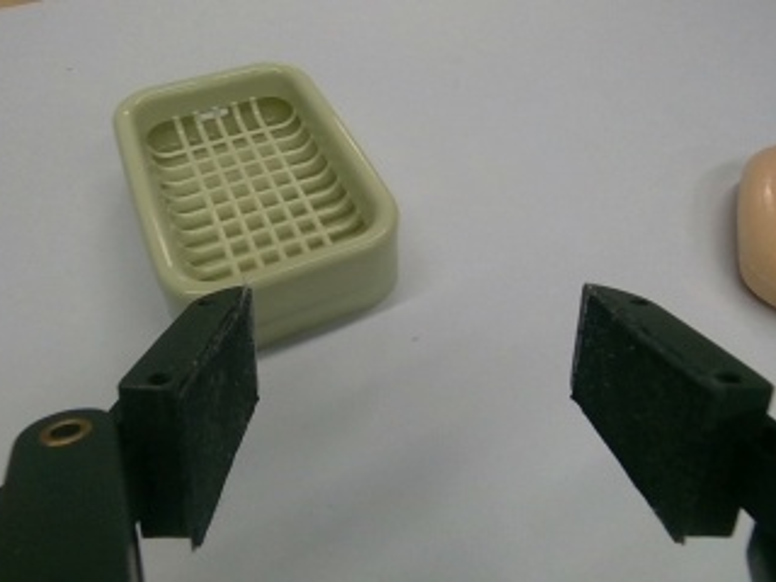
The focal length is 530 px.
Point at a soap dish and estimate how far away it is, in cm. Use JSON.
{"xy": [265, 207], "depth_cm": 21.0}
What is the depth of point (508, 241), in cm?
21.7
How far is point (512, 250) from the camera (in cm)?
21.4
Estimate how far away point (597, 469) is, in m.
0.161
